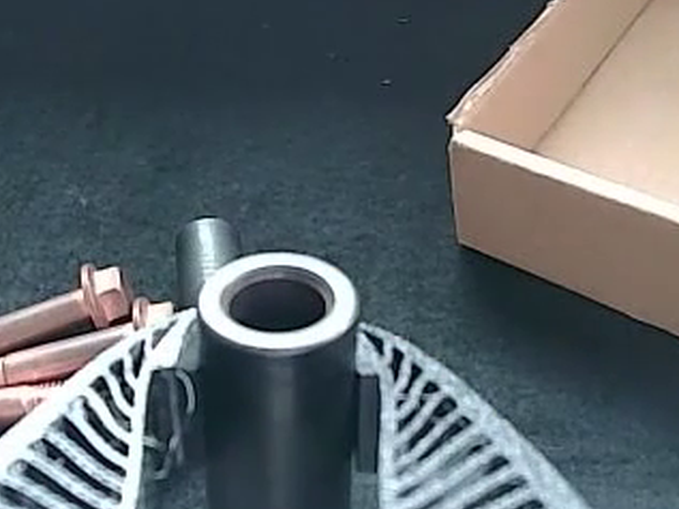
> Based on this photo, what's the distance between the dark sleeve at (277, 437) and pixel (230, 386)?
around 9 millimetres
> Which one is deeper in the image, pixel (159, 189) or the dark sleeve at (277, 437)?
pixel (159, 189)
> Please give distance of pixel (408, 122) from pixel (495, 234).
around 66 millimetres
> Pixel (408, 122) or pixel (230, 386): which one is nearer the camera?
pixel (230, 386)
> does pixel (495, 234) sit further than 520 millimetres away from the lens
no
